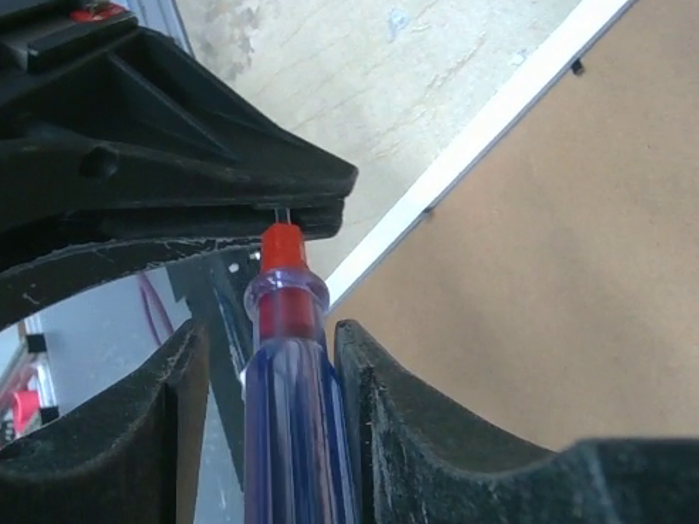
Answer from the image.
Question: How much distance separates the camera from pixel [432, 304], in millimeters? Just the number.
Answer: 330

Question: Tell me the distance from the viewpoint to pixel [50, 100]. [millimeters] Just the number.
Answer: 143

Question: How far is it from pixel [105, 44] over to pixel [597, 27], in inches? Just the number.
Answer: 7.7

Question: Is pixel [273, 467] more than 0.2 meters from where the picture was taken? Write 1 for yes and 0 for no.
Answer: 0

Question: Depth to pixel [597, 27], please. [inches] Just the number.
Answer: 10.3

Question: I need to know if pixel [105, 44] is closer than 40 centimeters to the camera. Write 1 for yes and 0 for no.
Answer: 1

